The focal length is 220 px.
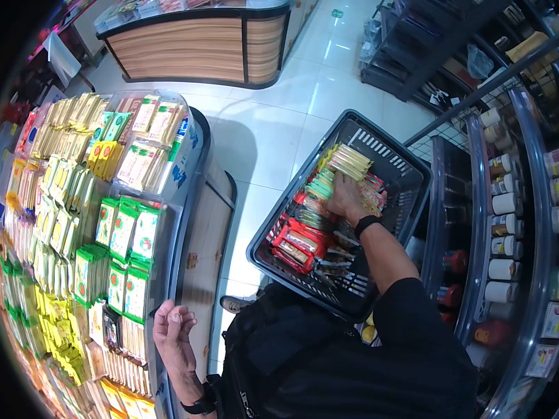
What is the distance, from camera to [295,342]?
27.3 cm

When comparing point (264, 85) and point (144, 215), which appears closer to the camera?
point (144, 215)

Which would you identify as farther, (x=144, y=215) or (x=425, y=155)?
(x=425, y=155)

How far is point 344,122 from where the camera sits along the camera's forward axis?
0.538 m

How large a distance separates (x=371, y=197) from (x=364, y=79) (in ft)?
4.814

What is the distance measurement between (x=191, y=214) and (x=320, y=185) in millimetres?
386

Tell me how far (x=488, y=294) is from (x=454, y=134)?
1.982 feet

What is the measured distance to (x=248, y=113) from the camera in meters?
1.416

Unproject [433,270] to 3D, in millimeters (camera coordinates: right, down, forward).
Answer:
(468, 188, 519)

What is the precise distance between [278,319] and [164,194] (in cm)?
37.4

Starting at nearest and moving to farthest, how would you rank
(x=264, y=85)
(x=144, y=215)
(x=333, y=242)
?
1. (x=144, y=215)
2. (x=333, y=242)
3. (x=264, y=85)

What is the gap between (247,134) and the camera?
1376mm

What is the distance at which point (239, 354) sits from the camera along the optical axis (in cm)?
29.2

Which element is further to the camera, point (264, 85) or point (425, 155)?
point (264, 85)

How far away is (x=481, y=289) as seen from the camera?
0.314 m

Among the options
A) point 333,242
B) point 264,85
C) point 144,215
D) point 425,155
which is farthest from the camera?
point 264,85

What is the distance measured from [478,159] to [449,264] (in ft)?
1.100

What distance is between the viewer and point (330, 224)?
617 mm

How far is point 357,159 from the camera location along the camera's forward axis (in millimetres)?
618

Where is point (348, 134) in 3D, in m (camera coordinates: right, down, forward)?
(0.201, -0.230, 0.601)

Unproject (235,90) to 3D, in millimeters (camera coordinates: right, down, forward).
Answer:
(-365, -901, 1448)

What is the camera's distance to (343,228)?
635 millimetres

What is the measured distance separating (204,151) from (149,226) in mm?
280
